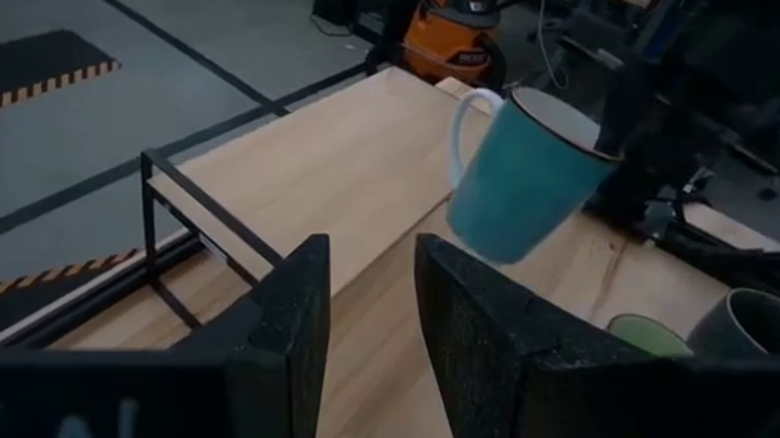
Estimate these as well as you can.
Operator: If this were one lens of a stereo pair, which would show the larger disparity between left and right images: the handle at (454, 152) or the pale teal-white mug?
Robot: the pale teal-white mug
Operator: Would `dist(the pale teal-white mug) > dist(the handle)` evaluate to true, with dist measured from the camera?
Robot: no
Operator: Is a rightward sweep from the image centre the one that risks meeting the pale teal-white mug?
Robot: yes
